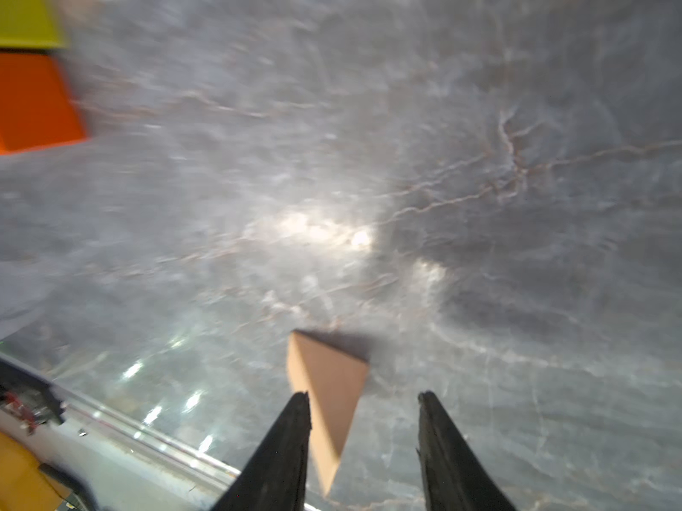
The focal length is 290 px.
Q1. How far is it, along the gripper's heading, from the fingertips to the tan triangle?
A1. Around 2.9 centimeters forward.

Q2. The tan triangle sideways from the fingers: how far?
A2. Should be 1.6 centimeters to the left.

